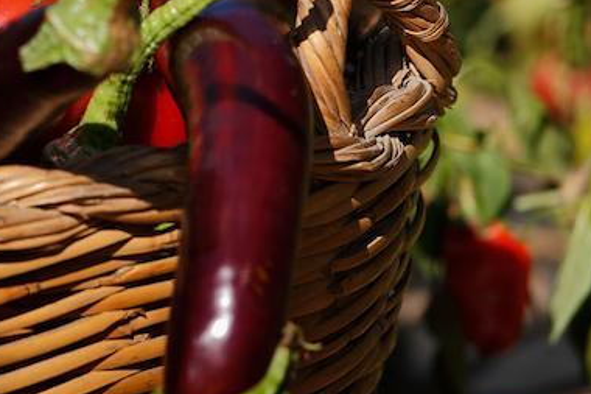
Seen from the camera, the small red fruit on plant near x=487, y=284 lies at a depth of 39.7 inches.
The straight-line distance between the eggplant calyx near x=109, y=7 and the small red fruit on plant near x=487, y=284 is 13.8 inches.
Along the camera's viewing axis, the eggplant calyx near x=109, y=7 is 28.0 inches out.
